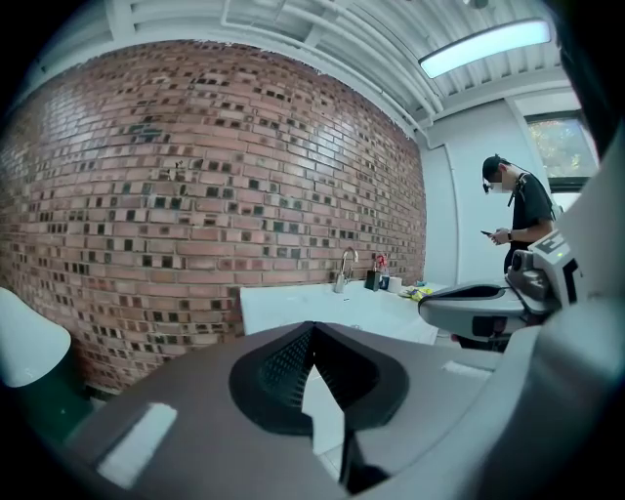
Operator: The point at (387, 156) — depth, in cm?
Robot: About 110.0 cm from the camera.
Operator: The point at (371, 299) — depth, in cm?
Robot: About 76.6 cm from the camera.
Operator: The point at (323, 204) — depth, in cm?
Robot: About 79.6 cm from the camera.
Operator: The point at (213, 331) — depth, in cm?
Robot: About 54.7 cm from the camera.
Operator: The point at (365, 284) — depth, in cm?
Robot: About 92.1 cm from the camera.
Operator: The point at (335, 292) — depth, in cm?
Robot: About 78.6 cm from the camera.
